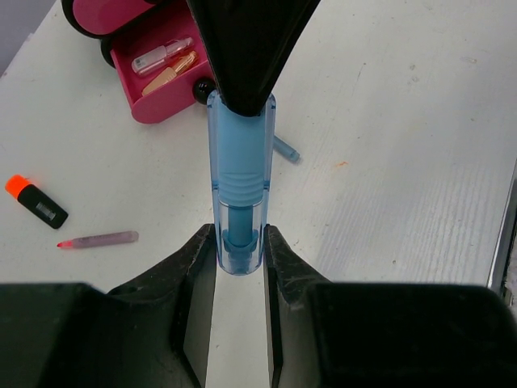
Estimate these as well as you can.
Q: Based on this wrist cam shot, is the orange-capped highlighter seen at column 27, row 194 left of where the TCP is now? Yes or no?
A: Yes.
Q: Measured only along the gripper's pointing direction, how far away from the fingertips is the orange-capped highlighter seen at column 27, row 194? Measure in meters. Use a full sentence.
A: The approach depth from the fingertips to the orange-capped highlighter seen at column 27, row 194 is about 0.168 m.
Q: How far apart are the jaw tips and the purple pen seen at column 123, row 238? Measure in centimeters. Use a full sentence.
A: Measured at the fingertips, my distance to the purple pen seen at column 123, row 238 is 24.2 cm.
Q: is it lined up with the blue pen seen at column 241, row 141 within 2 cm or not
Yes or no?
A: No.
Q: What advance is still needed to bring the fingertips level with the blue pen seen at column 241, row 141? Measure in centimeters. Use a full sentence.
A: For the fingertips to be even with the blue pen seen at column 241, row 141, the arm must advance 1.6 cm.
